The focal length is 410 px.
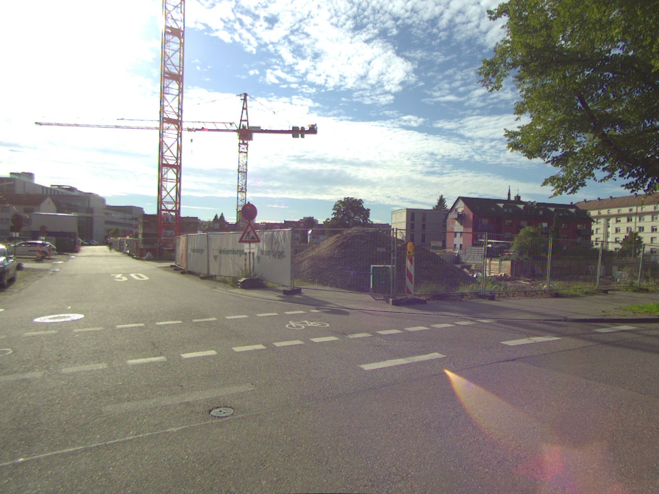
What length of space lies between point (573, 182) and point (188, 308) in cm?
1618

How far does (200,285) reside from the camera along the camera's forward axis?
14309 mm

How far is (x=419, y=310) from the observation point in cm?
992

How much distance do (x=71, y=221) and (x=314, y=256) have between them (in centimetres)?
6563

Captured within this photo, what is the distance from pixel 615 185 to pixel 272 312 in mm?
13383

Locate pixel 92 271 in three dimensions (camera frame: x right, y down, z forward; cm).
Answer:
(-1182, 119, 2022)

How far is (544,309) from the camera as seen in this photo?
1056 centimetres

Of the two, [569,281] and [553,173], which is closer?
[569,281]

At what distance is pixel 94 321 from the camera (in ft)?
25.7

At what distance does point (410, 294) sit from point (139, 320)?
271 inches

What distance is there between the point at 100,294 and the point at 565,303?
44.9ft

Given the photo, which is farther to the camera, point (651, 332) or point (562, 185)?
point (562, 185)

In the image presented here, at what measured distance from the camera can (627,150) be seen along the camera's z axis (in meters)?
13.1

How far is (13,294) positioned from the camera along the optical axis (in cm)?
1181

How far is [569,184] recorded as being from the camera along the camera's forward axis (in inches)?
685

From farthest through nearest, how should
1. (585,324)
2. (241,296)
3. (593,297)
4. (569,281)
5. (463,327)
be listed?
(569,281) > (593,297) > (241,296) > (585,324) > (463,327)

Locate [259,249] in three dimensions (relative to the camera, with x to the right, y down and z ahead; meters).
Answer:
(-2.59, 0.09, 14.93)

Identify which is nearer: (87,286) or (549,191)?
(87,286)

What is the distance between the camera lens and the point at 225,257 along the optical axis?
17067 mm

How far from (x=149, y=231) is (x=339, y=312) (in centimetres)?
3647

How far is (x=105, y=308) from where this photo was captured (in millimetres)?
9391

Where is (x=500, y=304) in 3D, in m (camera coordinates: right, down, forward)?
(4.70, 1.51, 11.12)

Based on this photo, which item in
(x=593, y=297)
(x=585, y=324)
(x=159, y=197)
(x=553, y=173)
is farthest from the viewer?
(x=159, y=197)
